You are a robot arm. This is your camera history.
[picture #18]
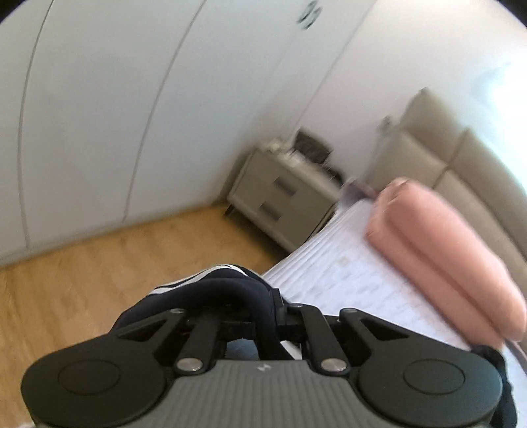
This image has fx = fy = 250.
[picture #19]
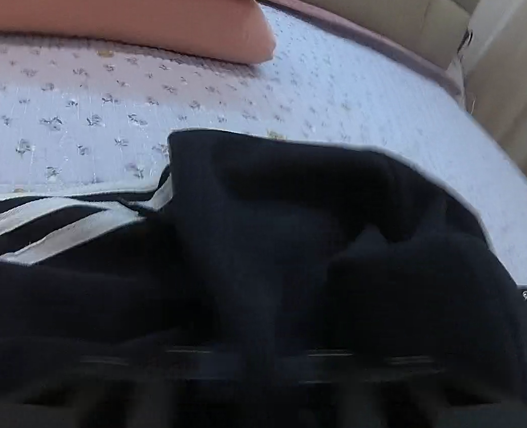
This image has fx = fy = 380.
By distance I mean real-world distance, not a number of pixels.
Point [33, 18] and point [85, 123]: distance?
20.8 centimetres.

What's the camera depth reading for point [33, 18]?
31.7 centimetres.

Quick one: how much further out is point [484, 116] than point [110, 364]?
149.9 centimetres.

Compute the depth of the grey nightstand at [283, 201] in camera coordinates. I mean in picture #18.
117.9 centimetres.

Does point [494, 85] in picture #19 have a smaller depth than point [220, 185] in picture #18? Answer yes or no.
No.

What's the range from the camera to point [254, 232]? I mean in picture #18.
123.7 centimetres.

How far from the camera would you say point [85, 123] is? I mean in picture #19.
24.7 centimetres.

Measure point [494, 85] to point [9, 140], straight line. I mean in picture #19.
194.9 centimetres.

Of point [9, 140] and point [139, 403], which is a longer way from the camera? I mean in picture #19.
Point [9, 140].

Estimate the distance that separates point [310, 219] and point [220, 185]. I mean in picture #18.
46.1 centimetres.

